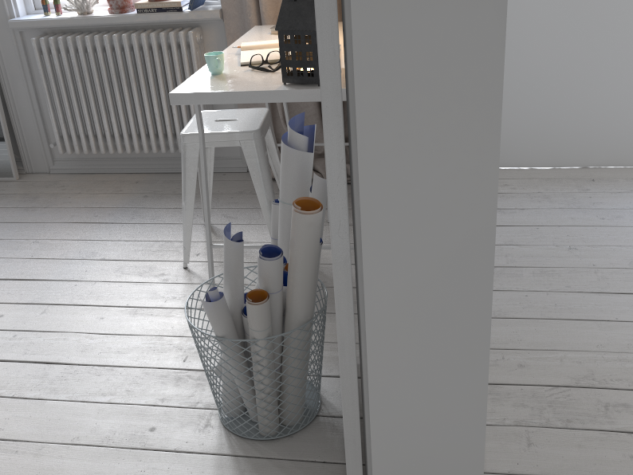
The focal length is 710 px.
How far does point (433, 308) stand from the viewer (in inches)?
49.7

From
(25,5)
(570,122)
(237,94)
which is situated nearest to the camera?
(237,94)

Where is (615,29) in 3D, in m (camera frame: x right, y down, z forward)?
(1.32, -0.91, 3.13)

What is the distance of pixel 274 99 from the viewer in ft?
6.83

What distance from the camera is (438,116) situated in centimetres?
111

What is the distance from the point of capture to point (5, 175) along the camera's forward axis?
3.82 m

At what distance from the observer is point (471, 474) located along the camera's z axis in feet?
4.66

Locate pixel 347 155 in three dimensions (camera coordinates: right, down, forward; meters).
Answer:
(0.15, -0.39, 3.43)

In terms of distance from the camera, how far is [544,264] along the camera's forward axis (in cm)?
261

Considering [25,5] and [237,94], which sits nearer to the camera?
[237,94]

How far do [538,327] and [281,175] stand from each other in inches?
40.1

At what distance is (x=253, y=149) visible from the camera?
2.58 metres

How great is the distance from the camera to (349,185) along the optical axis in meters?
3.43

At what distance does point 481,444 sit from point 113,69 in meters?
2.74

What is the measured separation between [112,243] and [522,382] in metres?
1.82

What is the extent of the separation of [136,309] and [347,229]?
1.49 meters

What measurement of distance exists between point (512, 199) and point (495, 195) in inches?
81.8

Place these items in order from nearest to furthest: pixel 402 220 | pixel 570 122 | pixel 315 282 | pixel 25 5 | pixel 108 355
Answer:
pixel 402 220 → pixel 315 282 → pixel 108 355 → pixel 570 122 → pixel 25 5

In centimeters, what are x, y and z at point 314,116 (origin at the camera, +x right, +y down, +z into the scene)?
(-1, -57, 335)

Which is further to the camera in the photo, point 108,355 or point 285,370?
point 108,355

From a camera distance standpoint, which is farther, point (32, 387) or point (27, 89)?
point (27, 89)

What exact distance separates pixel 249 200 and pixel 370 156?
2228mm

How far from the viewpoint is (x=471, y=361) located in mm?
1299
